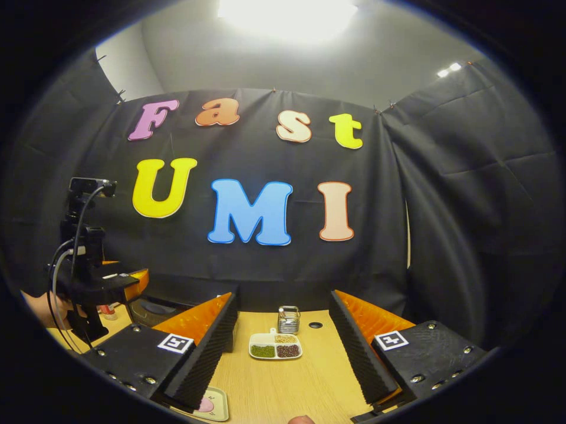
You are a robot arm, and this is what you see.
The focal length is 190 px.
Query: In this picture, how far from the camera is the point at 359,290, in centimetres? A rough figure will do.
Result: 71 cm
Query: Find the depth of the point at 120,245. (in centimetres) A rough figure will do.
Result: 61 cm
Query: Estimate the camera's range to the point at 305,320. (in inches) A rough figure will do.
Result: 24 in
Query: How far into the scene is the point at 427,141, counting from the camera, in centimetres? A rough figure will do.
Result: 63 cm
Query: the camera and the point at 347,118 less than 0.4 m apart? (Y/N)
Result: N
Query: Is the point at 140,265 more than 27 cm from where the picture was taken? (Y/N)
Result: Y
